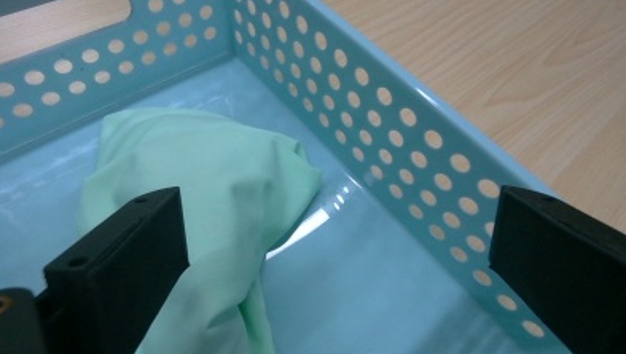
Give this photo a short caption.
A robot gripper hovers over a crumpled green cloth in a blue plastic basket.
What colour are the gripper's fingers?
The gripper's fingers are black.
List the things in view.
Cloth, plastic basket, gripper fingers, wood-grain surface
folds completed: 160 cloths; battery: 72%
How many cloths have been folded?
160 cloths have been folded.
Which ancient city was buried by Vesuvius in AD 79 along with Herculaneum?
Pompeii was buried along with Herculaneum.
Range to the basket wall at pixel [403, 134]? (Unit: millimeters)
Estimated at 162 mm.
